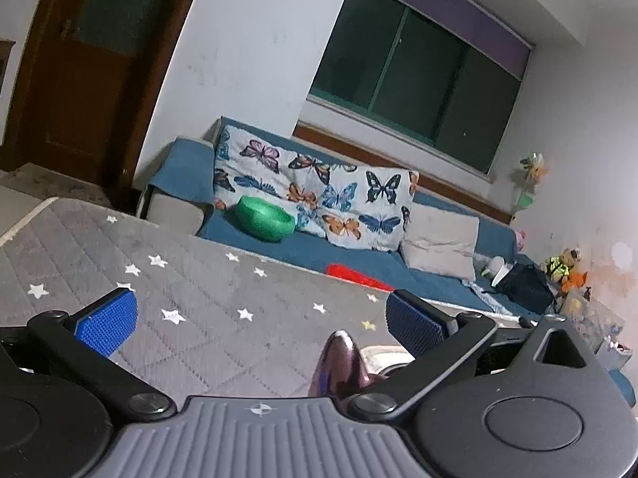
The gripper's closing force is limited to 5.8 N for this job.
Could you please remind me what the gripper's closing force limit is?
The closing force limit is 5.8 N.
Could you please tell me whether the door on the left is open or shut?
The door is shut.
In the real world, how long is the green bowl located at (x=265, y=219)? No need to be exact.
27 cm
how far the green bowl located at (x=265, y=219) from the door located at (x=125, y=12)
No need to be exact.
159 cm
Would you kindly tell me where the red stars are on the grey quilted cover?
The stars are mostly white, not red.
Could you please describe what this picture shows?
A robot gripper is in the foreground of a room with a star-patterned quilted cover, a blue sofa with cushions, a window and a wooden door.
